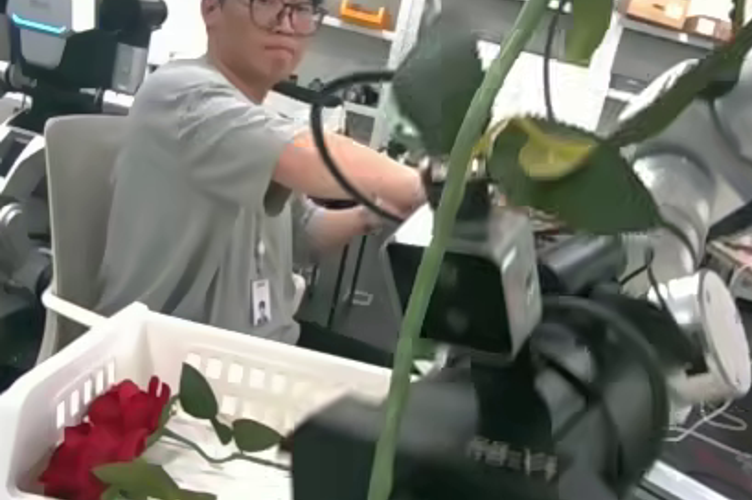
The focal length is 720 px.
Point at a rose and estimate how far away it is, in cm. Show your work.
Position in the image: (124, 421)
Endpoints: (56, 496), (157, 381)
Apparent size = sqrt((157 - 56)^2 + (496 - 381)^2) = 153 px
True size ≈ 14.2 cm
Distance from the camera = focal length * true size / apparent size = 720 * 14.2 / 153 = 66.8 cm
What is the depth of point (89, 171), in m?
1.247
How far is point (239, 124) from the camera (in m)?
1.018
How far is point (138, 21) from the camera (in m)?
2.058
